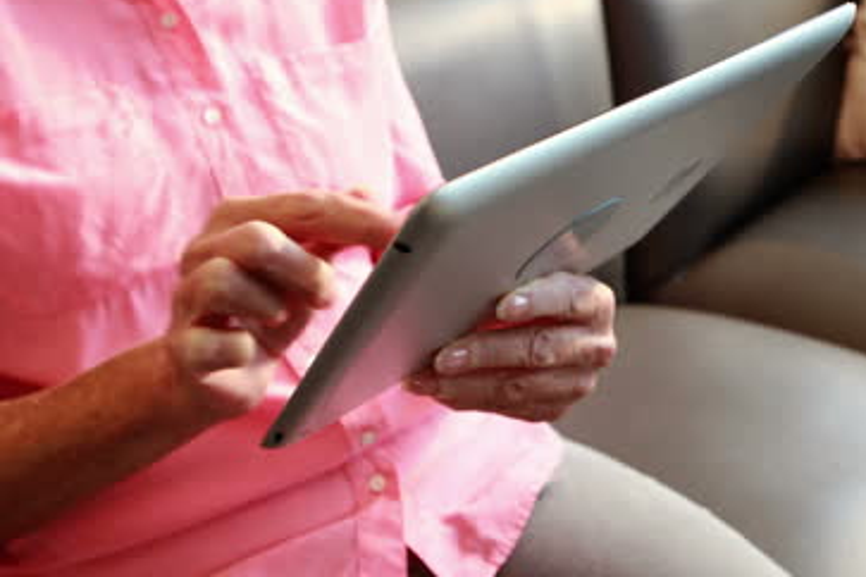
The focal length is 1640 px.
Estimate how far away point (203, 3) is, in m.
0.704
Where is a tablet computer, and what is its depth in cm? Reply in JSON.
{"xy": [545, 220], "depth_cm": 58.3}
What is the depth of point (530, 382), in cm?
67.5
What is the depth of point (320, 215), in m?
0.622
